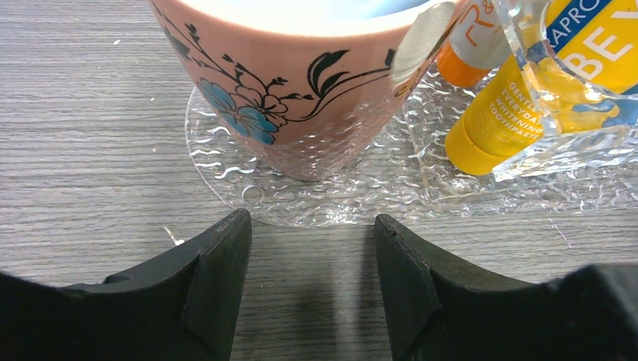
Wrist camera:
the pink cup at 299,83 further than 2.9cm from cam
Yes

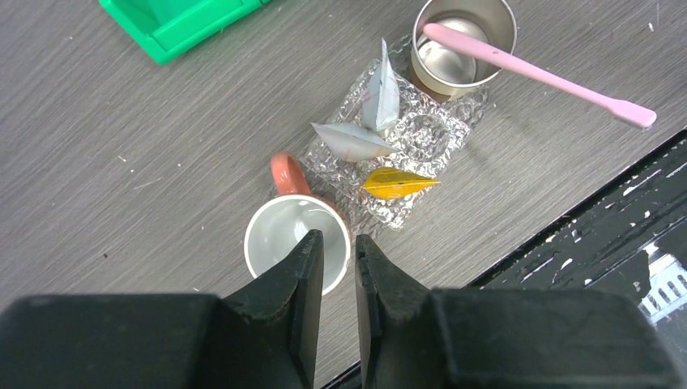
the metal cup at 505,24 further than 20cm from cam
Yes

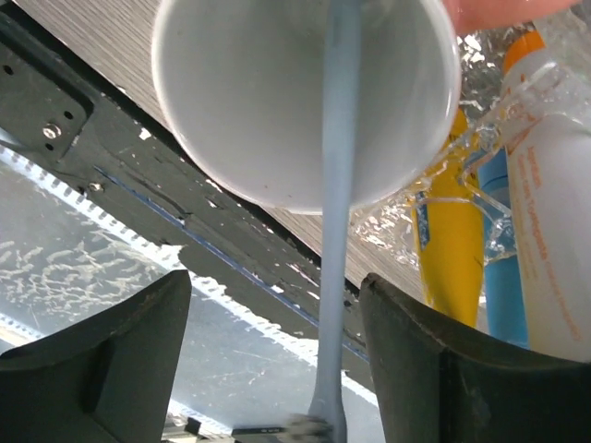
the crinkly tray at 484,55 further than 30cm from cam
No

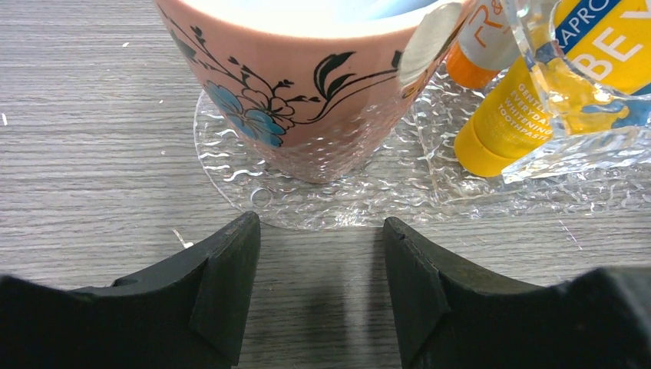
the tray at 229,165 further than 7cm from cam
Yes

